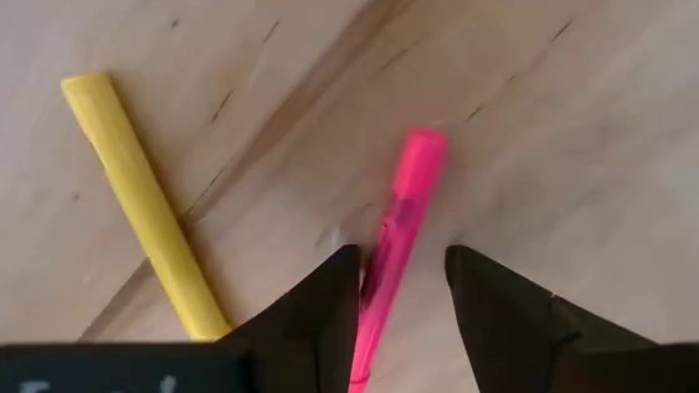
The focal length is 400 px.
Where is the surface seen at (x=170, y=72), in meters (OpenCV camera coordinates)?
(-0.038, -0.027, 0.089)

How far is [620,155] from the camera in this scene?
8.8cm

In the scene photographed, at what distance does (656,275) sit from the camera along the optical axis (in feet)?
0.331

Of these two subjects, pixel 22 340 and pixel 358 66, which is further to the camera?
pixel 22 340

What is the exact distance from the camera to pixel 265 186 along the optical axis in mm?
99

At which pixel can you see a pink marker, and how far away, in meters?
(409,192), 0.093 meters

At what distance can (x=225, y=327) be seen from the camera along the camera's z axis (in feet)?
0.379

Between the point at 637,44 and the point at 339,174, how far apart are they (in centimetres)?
6.8

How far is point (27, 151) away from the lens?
0.100 meters

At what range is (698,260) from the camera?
98mm

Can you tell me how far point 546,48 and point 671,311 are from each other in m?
0.083

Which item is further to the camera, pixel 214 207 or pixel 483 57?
pixel 214 207

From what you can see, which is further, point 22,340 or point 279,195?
point 22,340

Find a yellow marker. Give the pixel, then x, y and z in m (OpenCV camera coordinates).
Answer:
(139, 198), at (-0.049, 0.001, 0.096)

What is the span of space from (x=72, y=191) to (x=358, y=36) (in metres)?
0.080

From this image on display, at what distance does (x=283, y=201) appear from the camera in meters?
0.100

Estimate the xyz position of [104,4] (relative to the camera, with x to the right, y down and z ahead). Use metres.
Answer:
(-0.050, -0.039, 0.084)

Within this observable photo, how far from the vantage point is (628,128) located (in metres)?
0.085

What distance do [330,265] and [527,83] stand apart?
0.058 m
